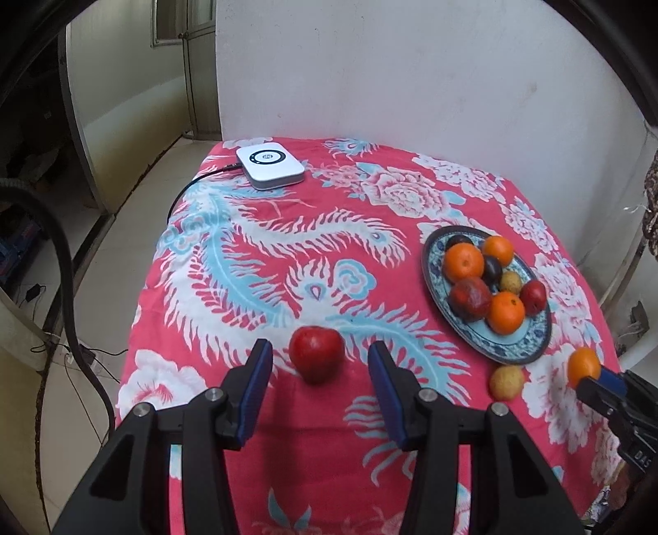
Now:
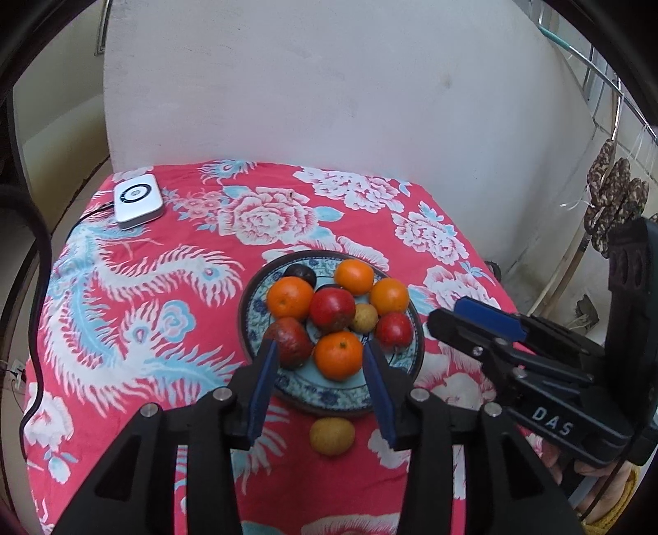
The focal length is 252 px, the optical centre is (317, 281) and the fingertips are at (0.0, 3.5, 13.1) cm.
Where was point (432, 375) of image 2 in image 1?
[555, 341]
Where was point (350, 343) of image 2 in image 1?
[517, 301]
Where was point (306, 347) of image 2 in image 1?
[489, 303]
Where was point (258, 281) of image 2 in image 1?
[429, 247]
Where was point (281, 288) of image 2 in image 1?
[459, 252]
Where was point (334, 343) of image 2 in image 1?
[507, 299]
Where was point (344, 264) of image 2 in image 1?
[492, 239]
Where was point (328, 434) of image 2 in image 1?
[513, 379]
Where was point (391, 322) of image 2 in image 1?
[533, 287]
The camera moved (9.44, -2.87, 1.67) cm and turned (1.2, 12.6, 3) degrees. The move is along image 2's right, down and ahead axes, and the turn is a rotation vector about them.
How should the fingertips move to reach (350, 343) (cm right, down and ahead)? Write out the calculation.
In image 1: (517, 301)
Lens distortion: too large to triangulate
Depth by eye ~ 15.7 cm
Right of the camera = (x - centre x) * depth / focal length = (350 - 317) * 15.7 / 252 = 2.1 cm
Down from the camera = (y - centre y) * depth / focal length = (343 - 281) * 15.7 / 252 = 3.9 cm
From the fingertips = (right, down, depth) - fingertips = (2.1, 3.9, 15.7) - (0.0, 3.5, 13.1) = (2.1, 0.4, 2.6) cm
Between the fingers? no
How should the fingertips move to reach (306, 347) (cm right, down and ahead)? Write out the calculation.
In image 1: (489, 303)
Lens distortion: too large to triangulate
Depth by eye ~ 15.5 cm
Right of the camera = (x - centre x) * depth / focal length = (306 - 317) * 15.5 / 252 = -0.7 cm
Down from the camera = (y - centre y) * depth / focal length = (347 - 281) * 15.5 / 252 = 4.1 cm
From the fingertips = (right, down, depth) - fingertips = (-0.7, 4.1, 15.5) - (0.0, 3.5, 13.1) = (-0.7, 0.6, 2.4) cm
Between the fingers? no
